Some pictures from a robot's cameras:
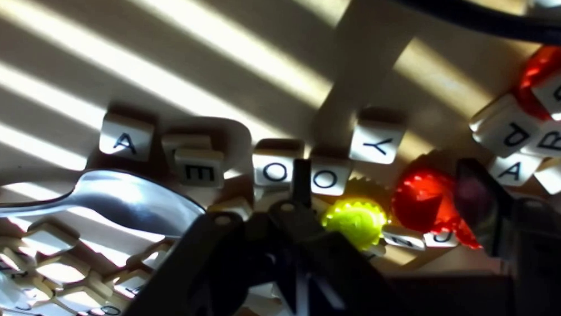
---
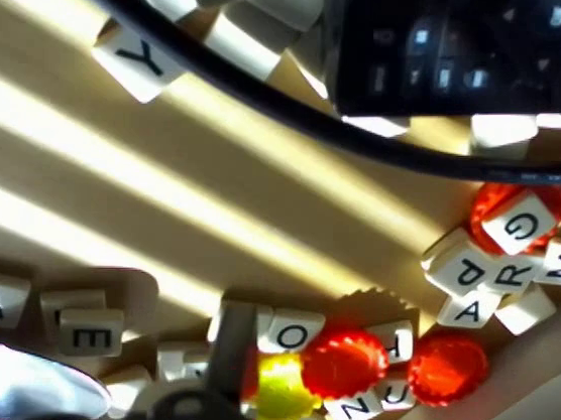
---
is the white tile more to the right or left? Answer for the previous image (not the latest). Left
